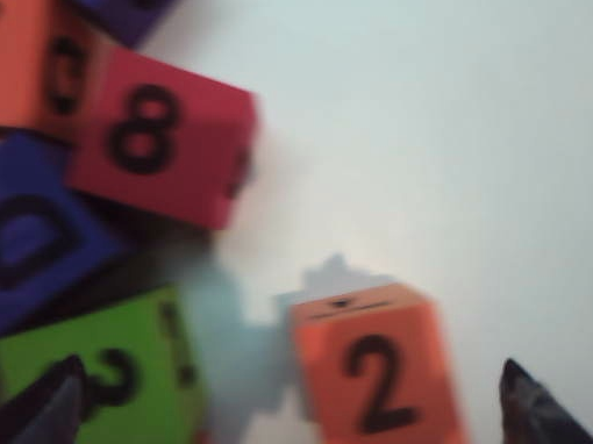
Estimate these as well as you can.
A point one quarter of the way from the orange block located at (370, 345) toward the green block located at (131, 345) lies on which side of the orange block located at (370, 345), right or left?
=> left
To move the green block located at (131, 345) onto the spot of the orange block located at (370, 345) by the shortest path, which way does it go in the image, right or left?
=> right
